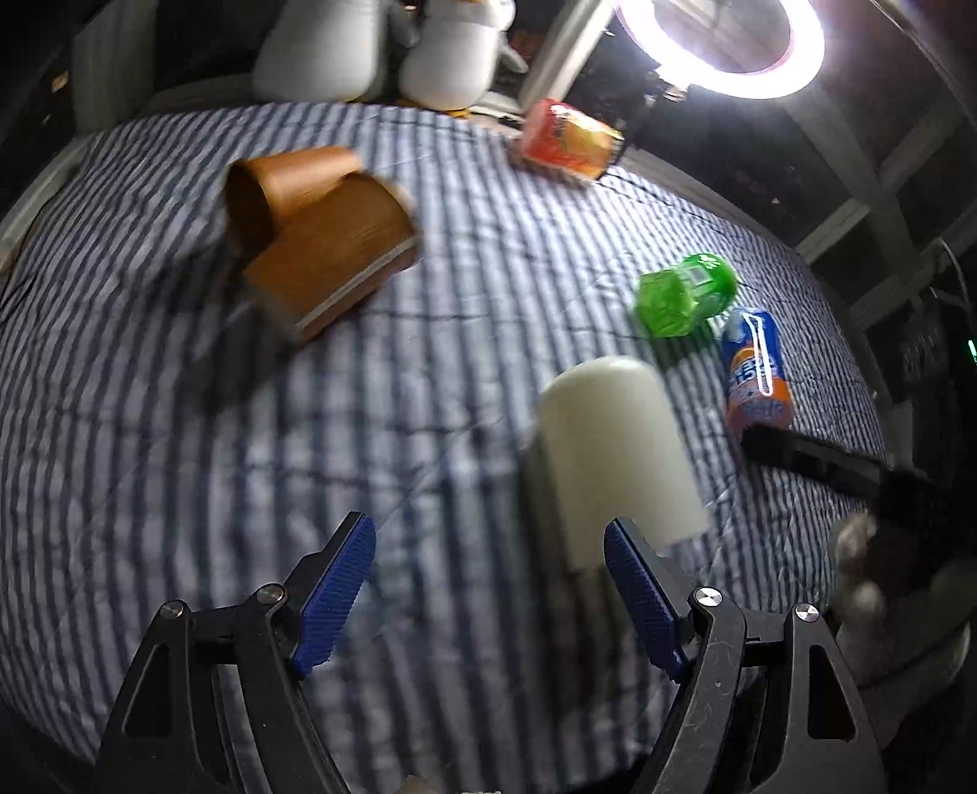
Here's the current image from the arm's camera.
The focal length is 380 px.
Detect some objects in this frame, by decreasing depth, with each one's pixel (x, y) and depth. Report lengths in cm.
- green plastic bottle: [670, 302]; 27.7 cm
- blue orange soda can: [758, 390]; 26.1 cm
- brown cup: [262, 195]; 18.7 cm
- white cylindrical container: [612, 445]; 16.2 cm
- brown cup: [338, 249]; 16.1 cm

